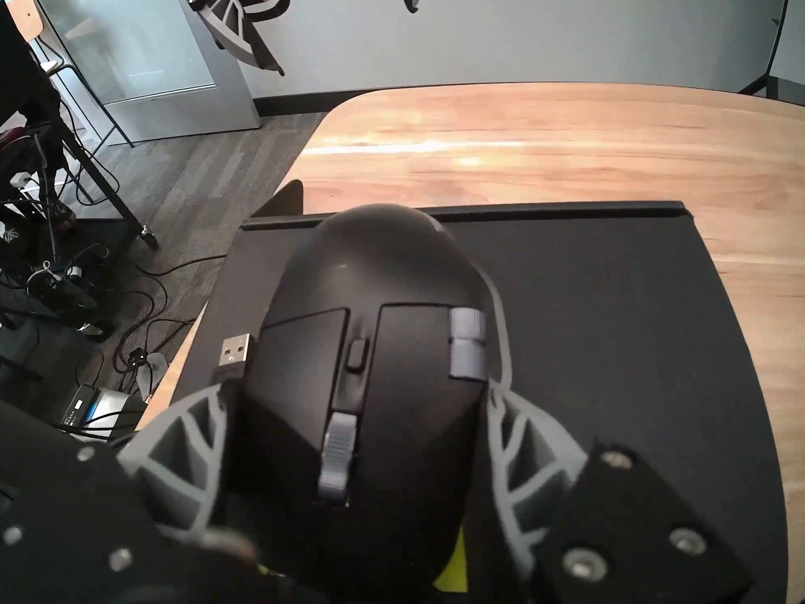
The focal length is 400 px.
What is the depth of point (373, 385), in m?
0.09
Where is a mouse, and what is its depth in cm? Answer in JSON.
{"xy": [365, 376], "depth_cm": 9.2}
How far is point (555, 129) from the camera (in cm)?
44.3
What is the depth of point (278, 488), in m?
0.09
